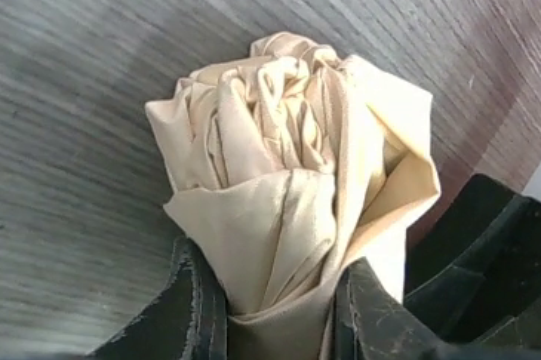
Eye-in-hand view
Are you pointing at the fabric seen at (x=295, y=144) closely enough that the miss is under 1 in?
Answer:
No.
